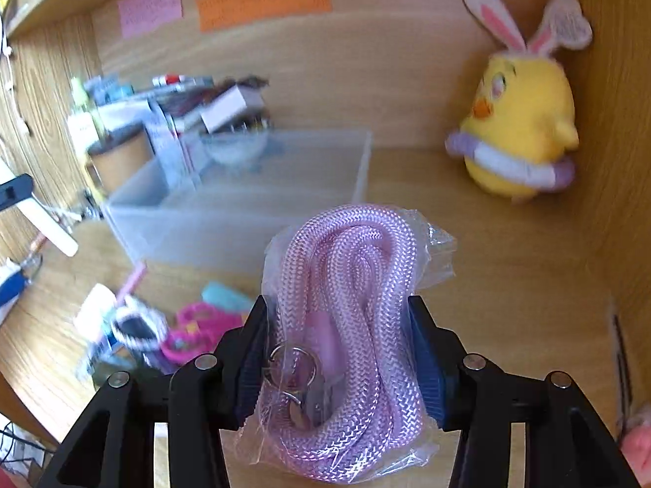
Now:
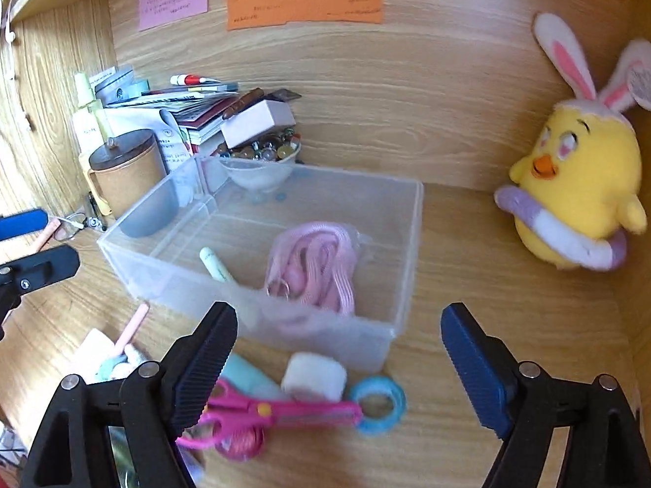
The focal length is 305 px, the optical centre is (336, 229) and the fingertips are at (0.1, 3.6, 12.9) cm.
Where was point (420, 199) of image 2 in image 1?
[369, 144]
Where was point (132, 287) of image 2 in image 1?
[130, 251]
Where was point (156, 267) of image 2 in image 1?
[150, 232]
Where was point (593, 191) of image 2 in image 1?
[526, 120]
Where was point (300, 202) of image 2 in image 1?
[274, 171]
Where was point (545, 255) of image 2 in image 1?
[494, 187]
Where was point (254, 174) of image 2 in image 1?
[232, 151]
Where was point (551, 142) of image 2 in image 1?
[485, 87]
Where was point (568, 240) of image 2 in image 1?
[507, 163]
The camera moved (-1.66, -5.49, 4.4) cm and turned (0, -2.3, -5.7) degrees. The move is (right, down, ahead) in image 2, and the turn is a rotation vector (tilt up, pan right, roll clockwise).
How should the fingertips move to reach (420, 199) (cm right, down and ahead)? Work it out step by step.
Same point in image 1: (369, 144)
Lens distortion: small
Corrected for the turn = (369, 144) rotated by (0, 2.3, 5.7) degrees = (390, 148)
Parallax in y = 148 - 199 = -51 px
Pixels from centre = 148 - 229 = -81 px
Depth = (focal length * move down - pixels from centre * move ahead) / parallax = (305 * (-5.49) - (-81) * 4.4) / (-51) = (-1674.45 - (-356.4)) / (-51) = -1318.05 / (-51) = 25.8 cm
Right of the camera = (x - centre x) * depth / focal length = (420 - 336) * 25.8 / 305 = 7.1 cm
Down from the camera = (y - centre y) * depth / focal length = (199 - 229) * 25.8 / 305 = -2.5 cm
Offset = (right, down, depth) - fingertips = (7.1, -2.5, 25.8) - (0.1, 3.6, 12.9) = (7.0, -6.1, 12.9) cm
Between the fingers? no
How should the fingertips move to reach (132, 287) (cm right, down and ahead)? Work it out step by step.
Same point in image 1: (130, 251)
Lens distortion: too large to triangulate
Depth ≈ 24.8 cm
Right of the camera ≈ -20.2 cm
Down from the camera ≈ 5.7 cm
Offset = (right, down, depth) - fingertips = (-20.2, 5.7, 24.8) - (0.1, 3.6, 12.9) = (-20.3, 2.1, 11.9) cm
Between the fingers? no
